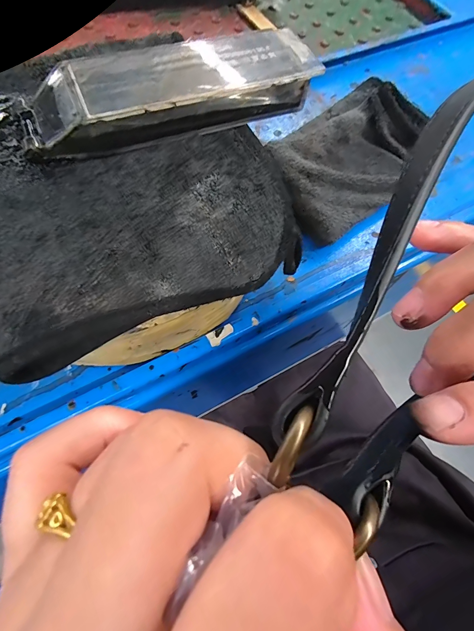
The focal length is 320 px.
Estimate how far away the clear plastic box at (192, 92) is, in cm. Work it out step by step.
Edges: (32, 115), (325, 69)
Physical size ≈ 14.9 cm
Size in the image = √((325 - 32)² + (115 - 69)²) = 297 px
Depth = focal length × physical size / size in the image = 320 × 14.9 / 297 = 16.1 cm
